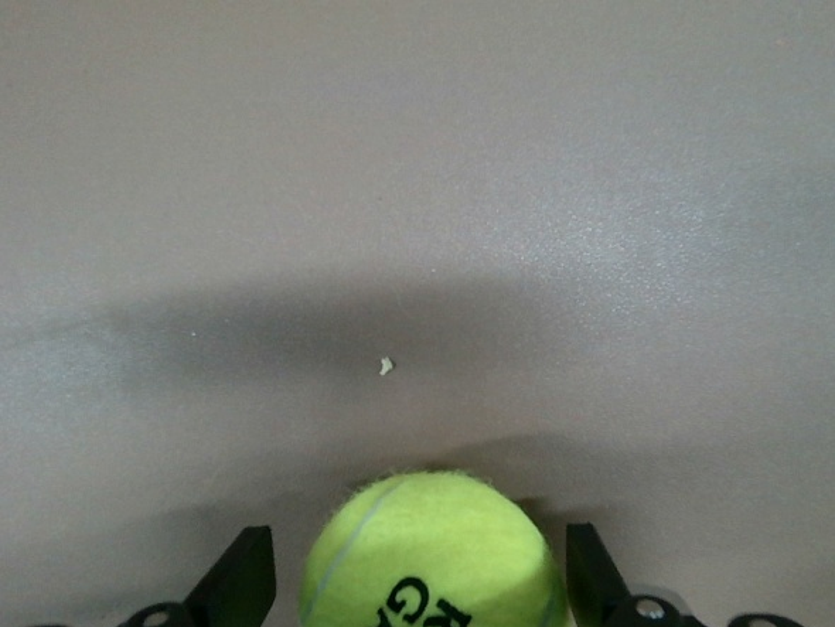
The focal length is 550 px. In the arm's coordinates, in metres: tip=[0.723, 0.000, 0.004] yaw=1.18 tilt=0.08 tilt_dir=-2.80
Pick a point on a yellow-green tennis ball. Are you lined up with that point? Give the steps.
Yellow-green tennis ball: pixel (432, 579)
Going straight down, the gripper lands at: (420, 541)
Error right in the image ~ 0.008 m
Error up in the image ~ 0.010 m (measured in the arm's xy plane; from this camera angle, the point appears below the landing spot)
Image right, in the arm's axes = (cos(yaw), sin(yaw)) = (cos(1.18), sin(1.18)) = (0.381, 0.925)
Image up, in the arm's axes = (-sin(yaw), cos(yaw)) = (-0.925, 0.381)
Move = error right * image right + error up * image up = 0.008 * (0.381, 0.925) + 0.010 * (-0.925, 0.381) = (-0.006, 0.011) m
Target = tip + move = (0.723, 0.000) + (-0.006, 0.011) = (0.717, 0.011) m
Length of the move = sqrt((-0.006)**2 + 0.011**2) = 0.013 m
Lined up (within 0.02 m)? 0.013 < 0.02, so yes
